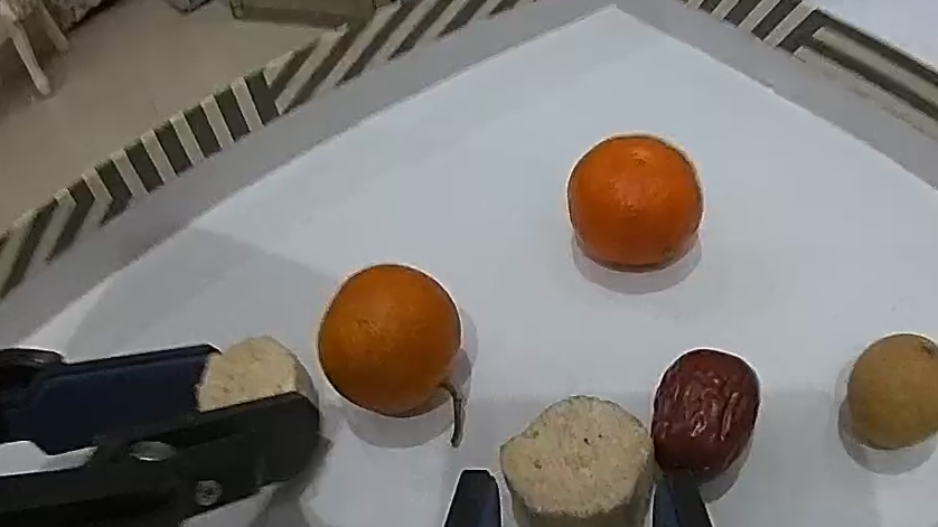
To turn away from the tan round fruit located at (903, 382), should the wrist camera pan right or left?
Left.
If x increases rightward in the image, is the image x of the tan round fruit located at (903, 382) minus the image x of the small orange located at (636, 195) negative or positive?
Positive.
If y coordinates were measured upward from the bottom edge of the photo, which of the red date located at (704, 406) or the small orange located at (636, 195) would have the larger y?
The small orange.
